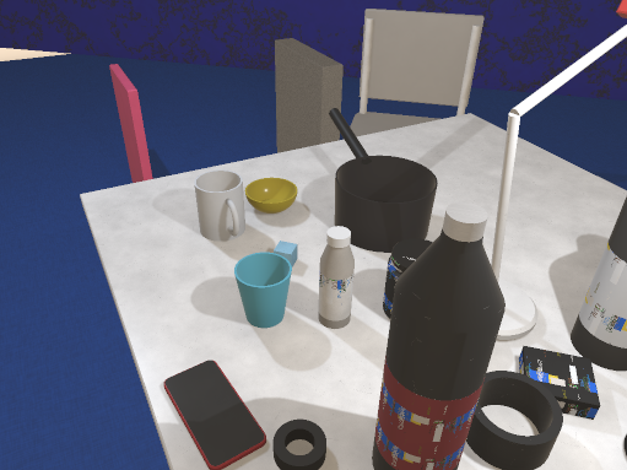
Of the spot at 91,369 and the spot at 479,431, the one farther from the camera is the spot at 91,369.
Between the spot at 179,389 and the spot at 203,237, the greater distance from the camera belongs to the spot at 203,237.
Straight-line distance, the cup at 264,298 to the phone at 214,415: 157 millimeters.
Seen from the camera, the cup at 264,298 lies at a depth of 685 millimeters.
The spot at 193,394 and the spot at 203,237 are 340 millimeters apart.
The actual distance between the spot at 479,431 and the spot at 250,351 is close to 293 millimeters.
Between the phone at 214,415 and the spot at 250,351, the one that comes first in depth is the phone at 214,415.
